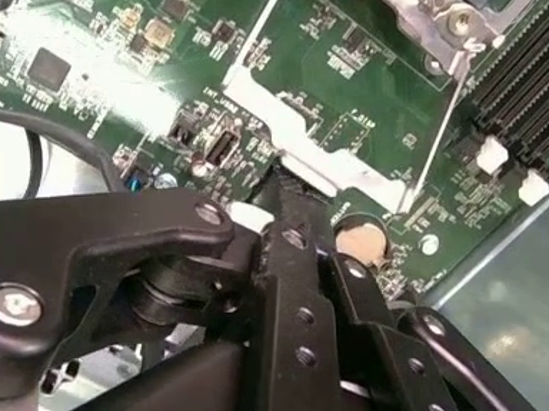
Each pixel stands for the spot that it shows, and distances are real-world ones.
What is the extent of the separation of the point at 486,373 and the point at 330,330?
0.04m

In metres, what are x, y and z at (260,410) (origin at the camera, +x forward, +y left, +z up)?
(0.068, 0.002, -0.025)

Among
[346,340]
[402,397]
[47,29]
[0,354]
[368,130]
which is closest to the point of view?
[0,354]

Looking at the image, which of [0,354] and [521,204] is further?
[521,204]

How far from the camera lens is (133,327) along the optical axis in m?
0.10

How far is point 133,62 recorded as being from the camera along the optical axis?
7.12 inches

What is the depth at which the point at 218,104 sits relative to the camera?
189 mm

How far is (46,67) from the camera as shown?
0.18m

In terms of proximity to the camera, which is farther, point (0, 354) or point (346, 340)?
point (346, 340)

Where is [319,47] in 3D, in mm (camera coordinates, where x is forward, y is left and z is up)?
(182, -14, 49)

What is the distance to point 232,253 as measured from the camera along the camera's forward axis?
4.83 inches

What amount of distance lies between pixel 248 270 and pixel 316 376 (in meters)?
0.04

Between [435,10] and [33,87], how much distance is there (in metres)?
0.13

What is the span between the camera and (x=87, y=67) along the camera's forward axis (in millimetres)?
181

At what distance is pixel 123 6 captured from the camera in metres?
0.17

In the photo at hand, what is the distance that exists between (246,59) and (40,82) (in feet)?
0.22

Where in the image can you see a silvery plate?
(299,137)

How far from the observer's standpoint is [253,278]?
111 mm
